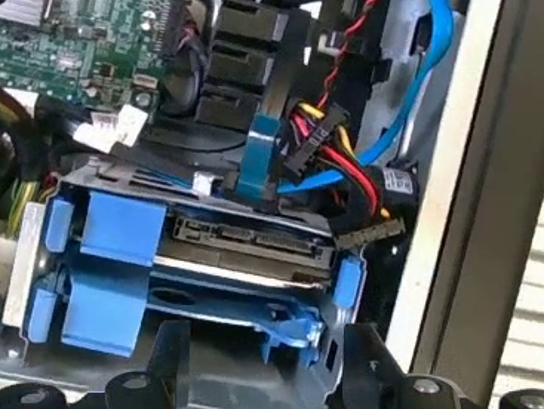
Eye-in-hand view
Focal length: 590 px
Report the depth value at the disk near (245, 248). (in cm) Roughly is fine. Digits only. 22
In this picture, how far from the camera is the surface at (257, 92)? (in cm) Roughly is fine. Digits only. 27
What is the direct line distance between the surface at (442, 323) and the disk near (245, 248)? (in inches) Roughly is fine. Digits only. 3
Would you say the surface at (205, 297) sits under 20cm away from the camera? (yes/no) No.
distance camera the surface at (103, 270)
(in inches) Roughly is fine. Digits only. 9
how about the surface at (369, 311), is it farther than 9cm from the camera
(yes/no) Yes.
